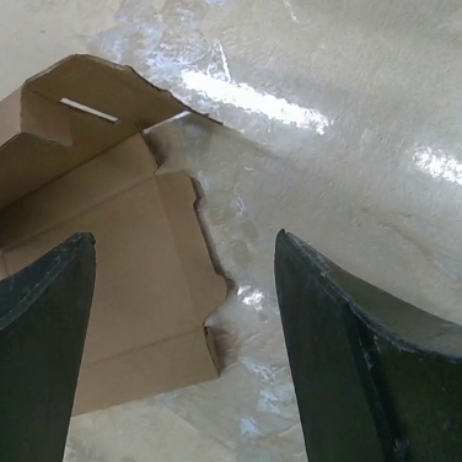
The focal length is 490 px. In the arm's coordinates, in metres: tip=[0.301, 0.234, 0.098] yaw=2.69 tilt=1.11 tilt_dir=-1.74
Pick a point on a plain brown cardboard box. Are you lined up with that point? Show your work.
Plain brown cardboard box: at (42, 170)
Where the gripper would land if lowered straight down: (273, 247)
Offset right in the picture ≈ -0.117 m
Offset up in the picture ≈ 0.041 m
Picture right, in the arm's axes = (cos(yaw), sin(yaw)) = (cos(2.69), sin(2.69)) = (-0.900, 0.436)
Picture up, in the arm's axes = (-sin(yaw), cos(yaw)) = (-0.436, -0.900)
Move = offset right × picture right + offset up × picture up = -0.117 × (-0.900, 0.436) + 0.041 × (-0.436, -0.900) = (0.087, -0.088) m
Target = tip + move = (0.301, 0.234) + (0.087, -0.088) = (0.388, 0.146) m
Distance to move = √(0.087² + (-0.088)²) = 0.124 m
Lined up (within 0.02 m)? 0.124 ≥ 0.02, so no
